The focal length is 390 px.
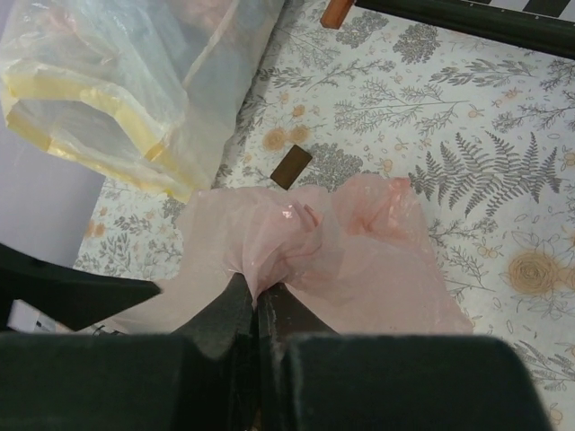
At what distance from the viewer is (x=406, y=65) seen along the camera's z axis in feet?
1.704

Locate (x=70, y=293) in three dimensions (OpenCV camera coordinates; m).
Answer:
(-0.142, 0.051, 0.244)

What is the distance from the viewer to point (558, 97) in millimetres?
429

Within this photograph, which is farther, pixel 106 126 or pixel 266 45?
pixel 106 126

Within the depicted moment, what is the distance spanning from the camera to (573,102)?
42.1 cm

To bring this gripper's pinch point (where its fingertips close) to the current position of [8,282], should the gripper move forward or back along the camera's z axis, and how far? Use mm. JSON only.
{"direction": "forward", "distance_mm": 76}

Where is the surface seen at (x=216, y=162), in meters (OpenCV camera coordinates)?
(-0.105, -0.079, 0.570)

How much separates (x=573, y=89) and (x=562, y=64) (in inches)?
1.28

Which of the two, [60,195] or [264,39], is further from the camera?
[60,195]

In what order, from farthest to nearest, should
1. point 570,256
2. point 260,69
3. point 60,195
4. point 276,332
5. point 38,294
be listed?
1. point 60,195
2. point 260,69
3. point 570,256
4. point 38,294
5. point 276,332

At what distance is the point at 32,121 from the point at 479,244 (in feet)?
2.130

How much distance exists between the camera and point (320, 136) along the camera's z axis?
554 millimetres

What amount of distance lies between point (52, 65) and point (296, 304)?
0.486 meters

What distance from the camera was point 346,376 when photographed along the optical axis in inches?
1.23

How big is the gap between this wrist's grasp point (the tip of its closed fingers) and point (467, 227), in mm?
355

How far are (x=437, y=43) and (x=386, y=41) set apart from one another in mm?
67

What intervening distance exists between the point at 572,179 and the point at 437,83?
18.3 centimetres

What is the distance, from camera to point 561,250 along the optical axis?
15.47 inches

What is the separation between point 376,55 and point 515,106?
19.1 centimetres

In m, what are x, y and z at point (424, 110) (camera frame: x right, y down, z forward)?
(0.168, -0.129, 0.493)

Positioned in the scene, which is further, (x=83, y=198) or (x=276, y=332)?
(x=83, y=198)

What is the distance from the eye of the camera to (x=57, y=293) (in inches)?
9.46

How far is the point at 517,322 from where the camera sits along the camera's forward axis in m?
0.393

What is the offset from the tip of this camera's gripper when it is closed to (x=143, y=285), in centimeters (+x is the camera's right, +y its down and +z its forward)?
(-8.8, 2.8, 11.3)

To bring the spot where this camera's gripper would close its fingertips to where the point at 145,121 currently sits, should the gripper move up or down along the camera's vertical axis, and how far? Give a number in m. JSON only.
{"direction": "up", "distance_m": 0.138}

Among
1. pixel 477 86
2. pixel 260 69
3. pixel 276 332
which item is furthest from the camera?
pixel 260 69

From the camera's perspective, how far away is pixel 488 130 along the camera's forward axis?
0.452m
